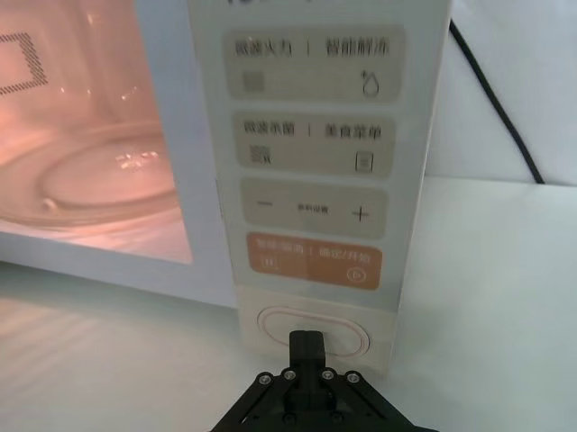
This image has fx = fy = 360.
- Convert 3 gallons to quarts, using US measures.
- 12 quarts
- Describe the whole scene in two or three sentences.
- A white microwave sits on a pale surface, with its glowing interior at the left and a control panel with Chinese labels in the middle. A black gripper reaches up from the bottom edge towards the oval button at the base of the panel. A dark cable runs down the white background at the upper right.
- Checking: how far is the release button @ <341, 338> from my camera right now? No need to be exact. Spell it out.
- seventeen centimetres
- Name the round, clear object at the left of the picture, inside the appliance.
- a glass turntable plate
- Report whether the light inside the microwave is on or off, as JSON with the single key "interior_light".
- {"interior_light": "on"}
